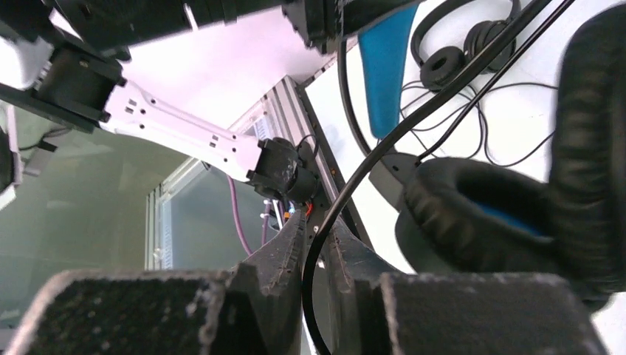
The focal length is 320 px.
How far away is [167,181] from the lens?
3.071 ft

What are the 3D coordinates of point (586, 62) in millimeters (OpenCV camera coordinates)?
(82, -35, 96)

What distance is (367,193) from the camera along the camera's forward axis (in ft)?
1.684

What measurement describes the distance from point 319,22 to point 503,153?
13.55 inches

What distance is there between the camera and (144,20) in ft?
0.482

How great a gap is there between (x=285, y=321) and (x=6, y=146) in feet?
2.142

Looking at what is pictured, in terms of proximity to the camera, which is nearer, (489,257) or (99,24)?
(489,257)

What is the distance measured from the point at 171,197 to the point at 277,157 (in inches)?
21.73

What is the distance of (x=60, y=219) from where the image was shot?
50.92 inches

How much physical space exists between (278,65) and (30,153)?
0.560 m

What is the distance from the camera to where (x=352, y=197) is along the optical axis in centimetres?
52.8

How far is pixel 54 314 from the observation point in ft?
0.105

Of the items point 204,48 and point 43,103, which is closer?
point 43,103

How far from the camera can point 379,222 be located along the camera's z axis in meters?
0.483

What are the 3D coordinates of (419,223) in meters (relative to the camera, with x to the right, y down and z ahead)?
(0.047, 0.021, 0.142)

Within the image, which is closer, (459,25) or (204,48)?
(459,25)

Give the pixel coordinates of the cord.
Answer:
[354,177]

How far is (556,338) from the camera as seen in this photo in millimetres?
30
